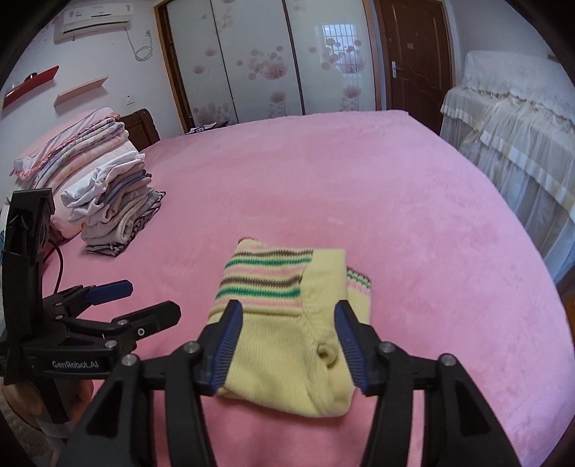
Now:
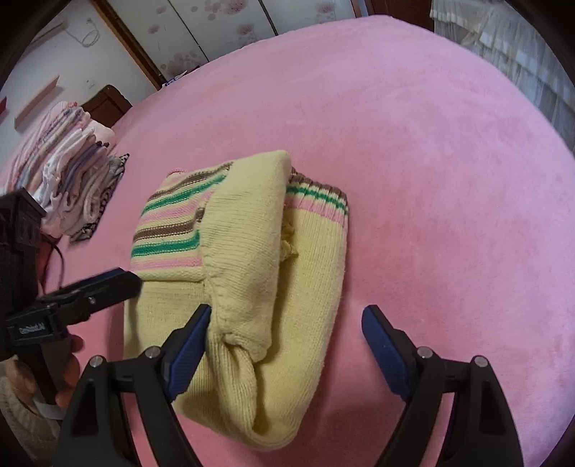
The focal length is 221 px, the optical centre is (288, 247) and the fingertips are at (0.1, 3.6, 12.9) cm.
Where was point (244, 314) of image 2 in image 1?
[332, 334]
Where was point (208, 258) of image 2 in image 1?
[308, 303]
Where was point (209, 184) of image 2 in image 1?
[299, 261]
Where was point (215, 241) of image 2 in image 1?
[313, 295]
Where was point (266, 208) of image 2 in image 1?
[341, 283]
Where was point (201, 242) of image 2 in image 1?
[302, 294]
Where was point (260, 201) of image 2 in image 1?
[338, 278]
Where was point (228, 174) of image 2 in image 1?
[312, 258]
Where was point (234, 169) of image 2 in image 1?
[316, 255]
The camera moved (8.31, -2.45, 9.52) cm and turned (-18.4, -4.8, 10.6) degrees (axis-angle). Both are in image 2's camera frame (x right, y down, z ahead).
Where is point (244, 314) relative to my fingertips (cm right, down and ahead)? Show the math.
Same point in image 1: (332, 334)
Lens distortion: too large to triangulate
Estimated depth ≈ 10.5 cm
Right of the camera ≈ -2.2 cm
Down from the camera ≈ 3.4 cm
From the fingertips = (right, down, depth) − fingertips = (-2.2, 3.4, 10.5) − (0.1, 3.6, 12.9) = (-2.3, -0.2, -2.4) cm
If I closed now, would that point be between the fingertips? maybe
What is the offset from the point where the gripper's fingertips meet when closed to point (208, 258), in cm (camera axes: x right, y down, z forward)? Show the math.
Same point in image 1: (308, 303)
Lens distortion: small
Corrected for the turn = (308, 303) rotated by (18.4, 4.8, -10.6) degrees = (329, 225)
Parallax in x = 329 − 208 = 121 px
Pixels from centre = 329 − 288 = 41 px
Depth = (focal length × move right − pixels from centre × move ahead) ÷ parallax = (221 × 8.31 − 41 × 9.52) ÷ 121 = (1836.51 − 390.32) ÷ 121 = 1446.19 ÷ 121 = 12.0 cm
Right of the camera ≈ -4.6 cm
Down from the camera ≈ 0.6 cm
From the fingertips = (right, down, depth) − fingertips = (-4.6, 0.6, 12.0) − (0.1, 3.6, 12.9) = (-4.7, -3.0, -0.9) cm
If I closed now, would that point be between the fingertips? no
